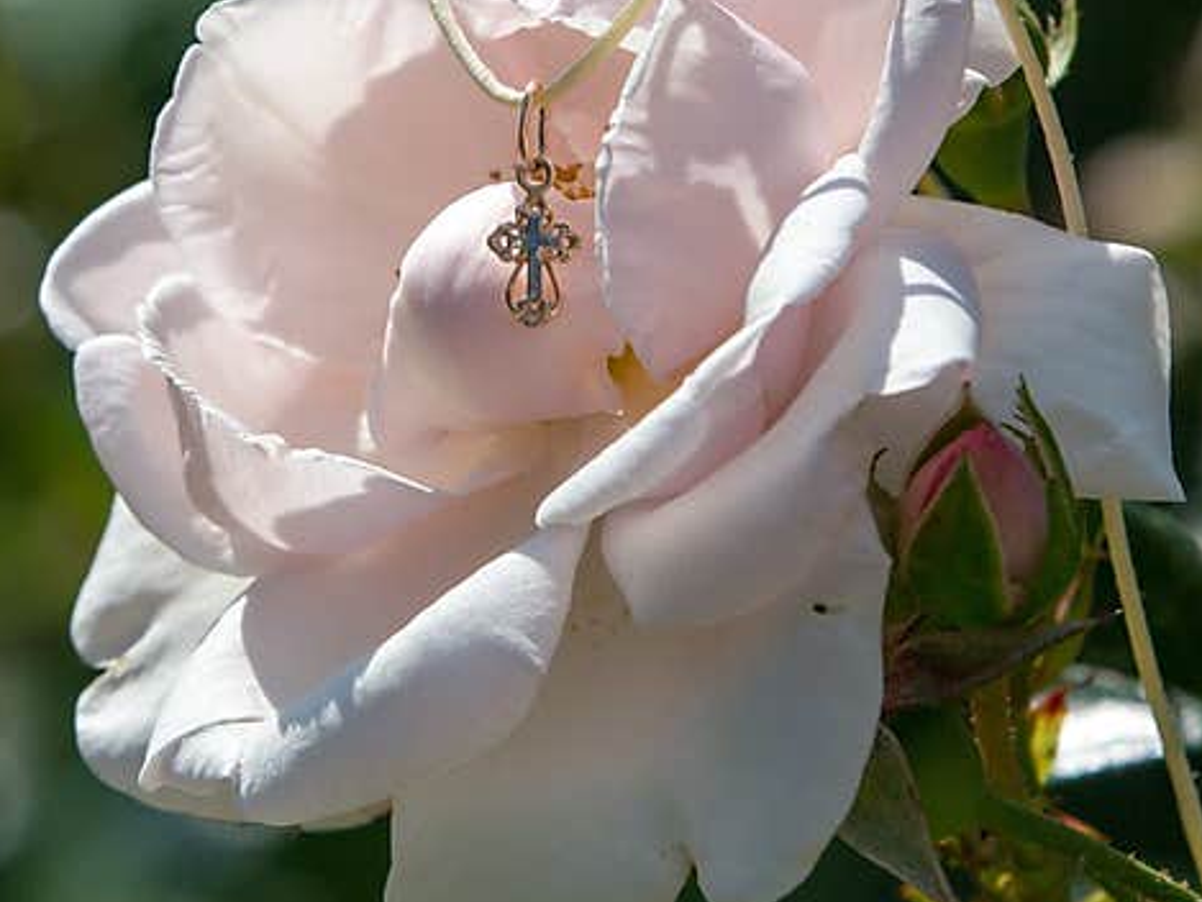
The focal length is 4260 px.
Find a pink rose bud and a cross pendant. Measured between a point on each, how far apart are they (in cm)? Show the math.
Pink rose bud: at (998, 490), depth ≈ 35.7 cm
Cross pendant: at (534, 254), depth ≈ 37.6 cm
Difference in the image plane ≈ 4.3 cm
Depth difference = 37.6 − 35.7 = 1.9 cm
Straight-line distance = √(difference in the image plane² + depth difference²) = √(4.3² + 1.9²) = 4.7 cm
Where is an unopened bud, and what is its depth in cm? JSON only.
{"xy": [975, 526], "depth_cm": 35.5}
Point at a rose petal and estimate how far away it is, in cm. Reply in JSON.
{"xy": [652, 772], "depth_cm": 36.1}
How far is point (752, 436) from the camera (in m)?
0.36
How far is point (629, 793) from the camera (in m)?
0.36
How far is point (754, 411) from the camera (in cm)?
36.0
